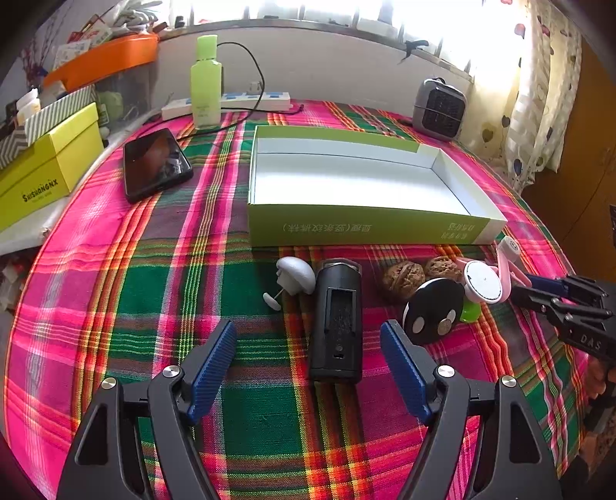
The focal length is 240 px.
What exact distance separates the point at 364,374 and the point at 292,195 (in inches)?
5.99

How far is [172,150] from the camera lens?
224 mm

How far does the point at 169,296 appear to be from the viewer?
12.9cm

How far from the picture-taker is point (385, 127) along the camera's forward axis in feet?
1.295

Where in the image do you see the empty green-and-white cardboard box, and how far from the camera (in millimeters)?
[362,185], 227 millimeters

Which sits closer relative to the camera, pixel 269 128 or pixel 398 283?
pixel 398 283

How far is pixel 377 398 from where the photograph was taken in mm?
106

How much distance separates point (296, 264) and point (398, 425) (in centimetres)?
10.4

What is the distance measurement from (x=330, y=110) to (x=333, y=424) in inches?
20.34

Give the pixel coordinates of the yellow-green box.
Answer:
(46, 169)

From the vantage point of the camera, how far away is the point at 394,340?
0.309ft

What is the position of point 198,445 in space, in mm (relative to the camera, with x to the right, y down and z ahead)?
(-53, 89, 80)

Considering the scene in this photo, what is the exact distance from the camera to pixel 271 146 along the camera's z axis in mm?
240

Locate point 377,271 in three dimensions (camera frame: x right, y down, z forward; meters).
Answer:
(0.048, 0.007, 0.160)

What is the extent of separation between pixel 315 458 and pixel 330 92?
0.709 metres

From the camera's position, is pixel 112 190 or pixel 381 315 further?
pixel 112 190

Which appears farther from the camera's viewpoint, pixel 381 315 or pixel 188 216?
pixel 188 216

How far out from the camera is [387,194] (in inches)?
8.78

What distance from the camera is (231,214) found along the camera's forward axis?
17.8 centimetres
